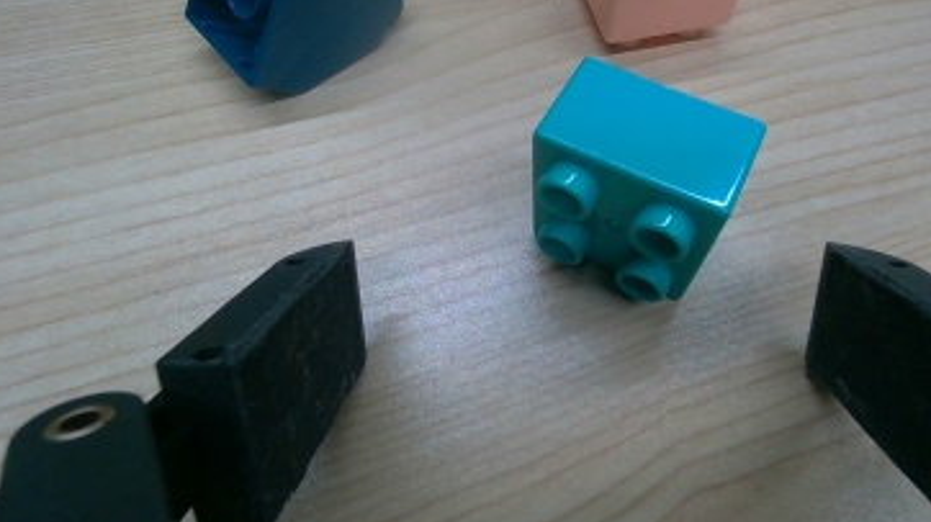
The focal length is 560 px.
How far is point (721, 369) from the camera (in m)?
0.10
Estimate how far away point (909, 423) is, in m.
0.07
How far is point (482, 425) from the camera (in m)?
0.10
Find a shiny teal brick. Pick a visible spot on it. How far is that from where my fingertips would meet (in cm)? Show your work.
Where the fingertips would meet: at (580, 279), depth ≈ 11.4 cm
Shiny teal brick: at (644, 153), depth ≈ 8.4 cm
Forward = object depth - fingertip depth = 8.4 - 11.4 = -3.0 cm
Right of the fingertips ≈ 0.7 cm
Down from the fingertips ≈ -2.1 cm
Straight-line distance = √(forward² + right² + down²) = √((-3.0)² + 0.7² + (-2.1)²) = 3.7 cm
